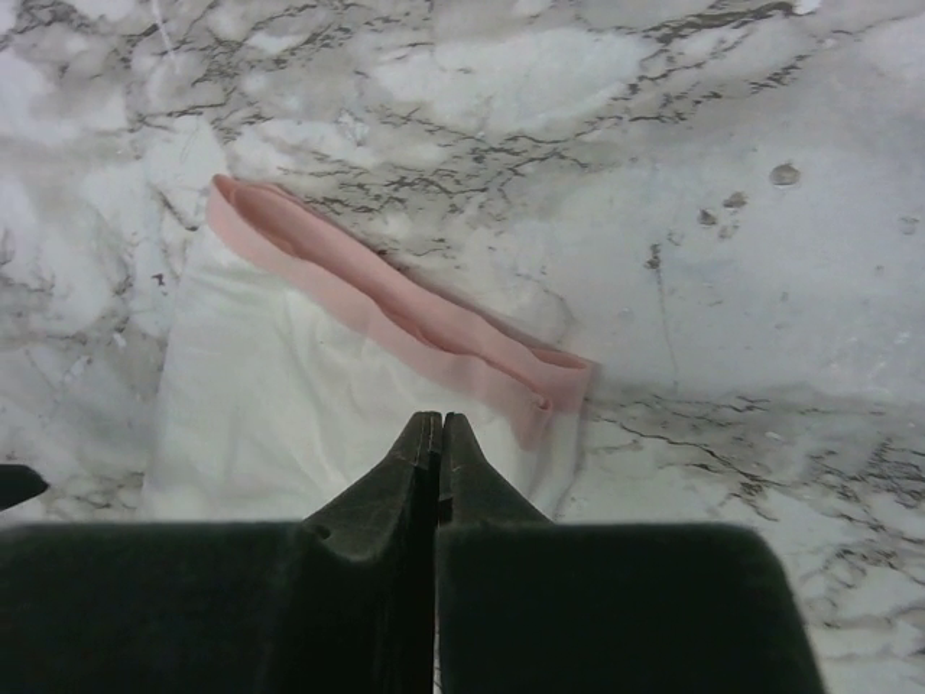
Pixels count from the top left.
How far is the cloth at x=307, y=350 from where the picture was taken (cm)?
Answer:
20.7cm
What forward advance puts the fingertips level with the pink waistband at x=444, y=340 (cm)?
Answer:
3.9cm
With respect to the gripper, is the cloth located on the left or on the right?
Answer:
Left
